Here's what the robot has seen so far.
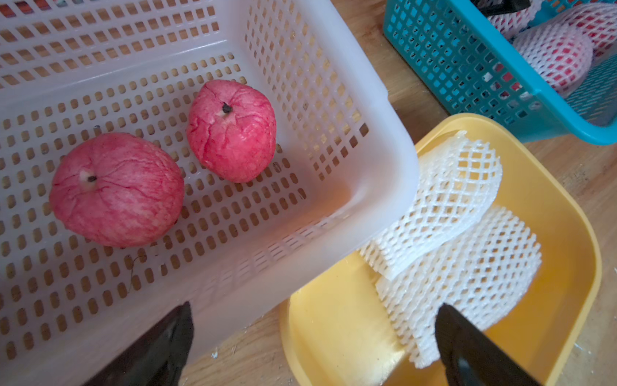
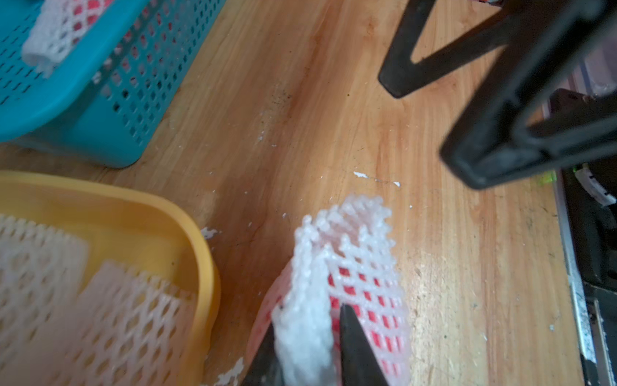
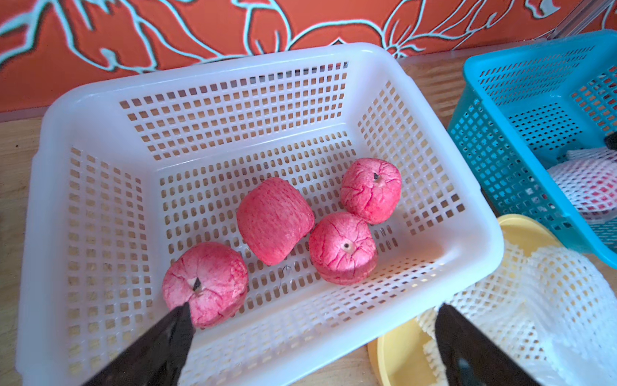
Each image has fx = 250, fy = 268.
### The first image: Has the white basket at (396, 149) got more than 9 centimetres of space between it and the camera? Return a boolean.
true

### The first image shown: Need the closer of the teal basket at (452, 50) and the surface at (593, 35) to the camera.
the teal basket at (452, 50)

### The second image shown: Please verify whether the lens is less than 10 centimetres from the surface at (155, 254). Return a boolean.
false

